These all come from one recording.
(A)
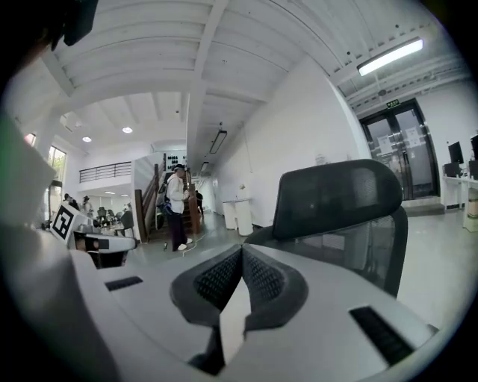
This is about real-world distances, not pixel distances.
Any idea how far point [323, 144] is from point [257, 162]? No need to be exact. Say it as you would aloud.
four feet

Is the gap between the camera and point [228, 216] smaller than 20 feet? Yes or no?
yes

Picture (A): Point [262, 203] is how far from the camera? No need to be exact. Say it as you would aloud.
seven feet

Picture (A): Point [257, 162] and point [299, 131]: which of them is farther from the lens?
point [257, 162]

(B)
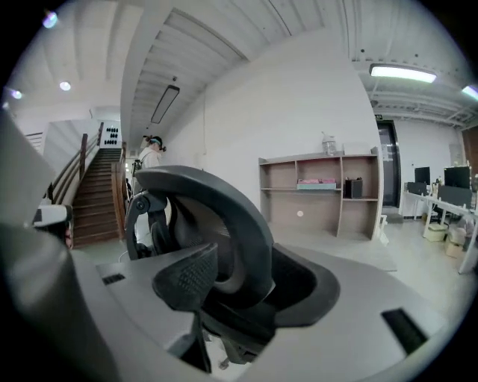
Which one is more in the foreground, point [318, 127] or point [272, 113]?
point [318, 127]

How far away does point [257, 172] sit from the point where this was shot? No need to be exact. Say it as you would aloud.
four feet

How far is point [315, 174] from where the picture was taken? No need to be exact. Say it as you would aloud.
three feet

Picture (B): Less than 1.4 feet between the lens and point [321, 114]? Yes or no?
no

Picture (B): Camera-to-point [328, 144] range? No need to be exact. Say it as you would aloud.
two feet

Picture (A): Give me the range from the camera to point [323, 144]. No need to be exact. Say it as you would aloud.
three feet

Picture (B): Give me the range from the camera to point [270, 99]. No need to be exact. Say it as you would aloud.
four feet

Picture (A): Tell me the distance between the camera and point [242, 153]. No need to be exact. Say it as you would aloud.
eight feet

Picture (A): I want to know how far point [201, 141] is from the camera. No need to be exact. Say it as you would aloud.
nine feet

